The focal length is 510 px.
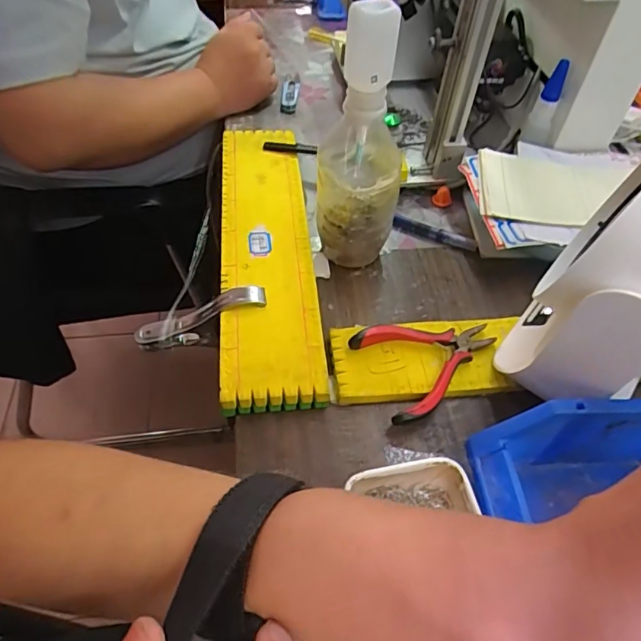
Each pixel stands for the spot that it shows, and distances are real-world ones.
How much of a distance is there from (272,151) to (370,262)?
0.581 feet

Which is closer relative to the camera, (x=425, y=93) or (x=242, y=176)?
(x=242, y=176)

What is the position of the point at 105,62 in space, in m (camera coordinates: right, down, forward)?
(-0.243, -0.292, 0.576)

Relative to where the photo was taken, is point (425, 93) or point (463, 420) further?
point (425, 93)

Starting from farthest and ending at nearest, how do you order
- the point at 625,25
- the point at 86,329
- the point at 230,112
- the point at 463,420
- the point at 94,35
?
the point at 86,329
the point at 230,112
the point at 94,35
the point at 625,25
the point at 463,420

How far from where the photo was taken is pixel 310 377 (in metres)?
0.379

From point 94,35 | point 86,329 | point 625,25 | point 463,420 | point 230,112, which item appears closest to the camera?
point 463,420

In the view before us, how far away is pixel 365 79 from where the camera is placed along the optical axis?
35.3 cm

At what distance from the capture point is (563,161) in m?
0.523

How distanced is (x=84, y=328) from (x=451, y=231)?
105.5 cm

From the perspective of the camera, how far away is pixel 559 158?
0.525 metres

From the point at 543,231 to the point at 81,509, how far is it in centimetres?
42.3

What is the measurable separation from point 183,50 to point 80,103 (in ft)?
0.647

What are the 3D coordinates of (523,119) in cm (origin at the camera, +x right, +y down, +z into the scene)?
(21.8, -21.6, 54.8)

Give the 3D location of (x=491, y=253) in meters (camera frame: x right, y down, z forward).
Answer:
(0.168, -0.066, 0.502)

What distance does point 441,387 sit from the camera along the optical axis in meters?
0.384

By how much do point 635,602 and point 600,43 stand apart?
477 mm

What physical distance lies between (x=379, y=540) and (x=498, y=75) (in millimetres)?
532

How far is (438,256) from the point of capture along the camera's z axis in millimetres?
502

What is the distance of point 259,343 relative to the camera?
1.297 ft

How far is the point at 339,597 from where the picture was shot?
0.503ft

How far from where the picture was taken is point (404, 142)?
571mm

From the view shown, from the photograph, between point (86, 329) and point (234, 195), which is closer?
point (234, 195)
